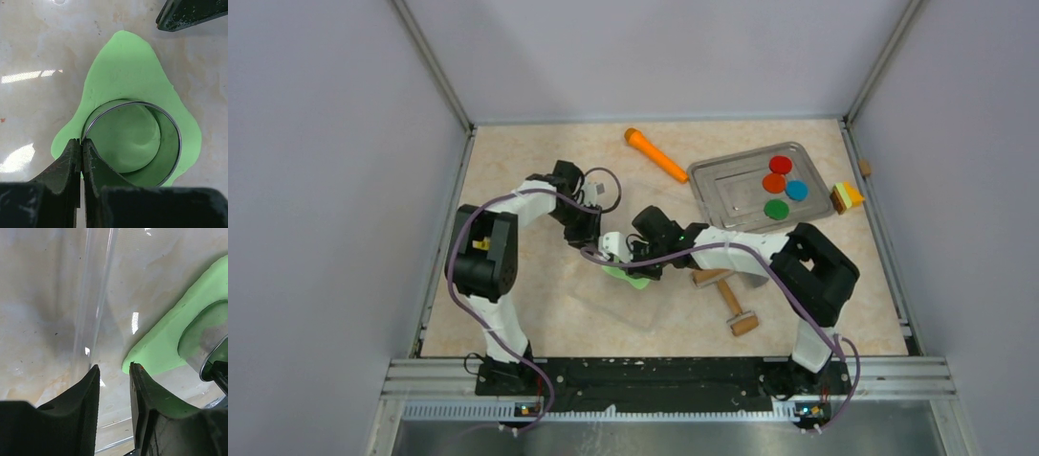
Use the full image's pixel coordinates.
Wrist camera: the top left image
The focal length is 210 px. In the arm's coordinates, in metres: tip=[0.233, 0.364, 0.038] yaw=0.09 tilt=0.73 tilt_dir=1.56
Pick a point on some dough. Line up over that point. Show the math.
Dough: at (133, 66)
Spot straight below the gripper: (79, 135)
Gap right in the picture: about 0.040 m
Gap up in the picture: about 0.057 m
Picture right, in the arm's axes = (cos(yaw), sin(yaw)) = (cos(0.09), sin(0.09)) = (0.996, 0.090)
Picture up, in the arm's axes = (-sin(yaw), cos(yaw)) = (-0.090, 0.996)
Move = gap right * picture right + gap up * picture up = 0.040 * (0.996, 0.090) + 0.057 * (-0.090, 0.996) = (0.035, 0.060) m
Target = tip + move = (0.233, 0.364) + (0.035, 0.060) = (0.268, 0.424) m
Length of the move = sqrt(0.035^2 + 0.060^2) = 0.069 m
Lined up already (within 0.02 m)? 0.069 >= 0.02, so no
